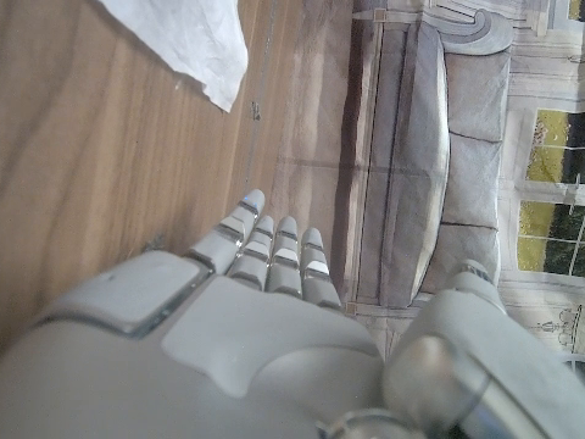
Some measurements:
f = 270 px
Distance of the tissue at <188, 44> from the lens? Use centimetres. 16.1 cm.
How far apart are pixel <84, 189> and the tissue at <188, 44> in real space, point to point? Use centimetres. 9.8 cm or so.
Could you work out the distance between pixel <255, 70> and pixel <356, 215>? Use centimetres. ~37.9 cm
Which object, pixel <53, 239> or pixel <356, 215>, has more distance to the camera? Pixel <356, 215> is farther.
Give me the depth of pixel <579, 209>. Use centimetres. Its depth is about 56.6 cm.
More than 8 cm between the camera and pixel <184, 29>? (Y/N) Y
